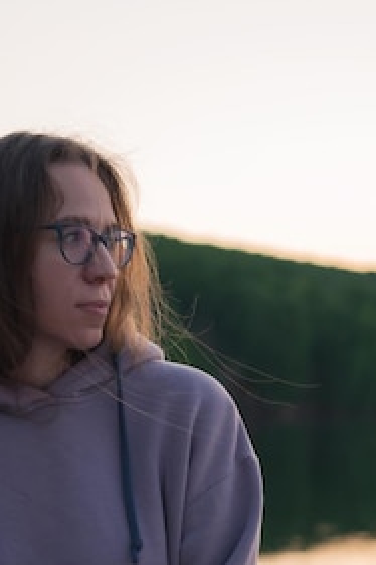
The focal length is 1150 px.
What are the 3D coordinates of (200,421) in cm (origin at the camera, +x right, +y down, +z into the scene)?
(2, 21, 171)

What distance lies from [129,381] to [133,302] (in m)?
0.14

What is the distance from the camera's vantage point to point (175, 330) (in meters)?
1.98

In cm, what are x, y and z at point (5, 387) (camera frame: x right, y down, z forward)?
(-28, 16, 173)

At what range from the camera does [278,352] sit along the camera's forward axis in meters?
50.0

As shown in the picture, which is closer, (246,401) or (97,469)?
(97,469)

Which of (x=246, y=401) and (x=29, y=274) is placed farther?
(x=246, y=401)

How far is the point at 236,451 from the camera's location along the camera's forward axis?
1717mm

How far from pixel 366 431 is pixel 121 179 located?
43.8 metres

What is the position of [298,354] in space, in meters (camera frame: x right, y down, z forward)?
(4.85, 3.18, 50.16)

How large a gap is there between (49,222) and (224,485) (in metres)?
0.46

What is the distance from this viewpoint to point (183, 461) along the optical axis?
1.67 m

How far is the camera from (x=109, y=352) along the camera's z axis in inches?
70.1

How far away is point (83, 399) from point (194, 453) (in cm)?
19

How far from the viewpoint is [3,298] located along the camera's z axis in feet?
5.52

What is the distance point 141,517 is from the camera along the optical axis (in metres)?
1.64

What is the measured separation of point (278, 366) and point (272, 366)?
0.73 meters

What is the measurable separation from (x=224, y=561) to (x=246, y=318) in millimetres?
49421

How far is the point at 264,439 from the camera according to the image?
114ft

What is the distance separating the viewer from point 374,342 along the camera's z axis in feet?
177

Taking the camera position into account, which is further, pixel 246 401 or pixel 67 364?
pixel 246 401
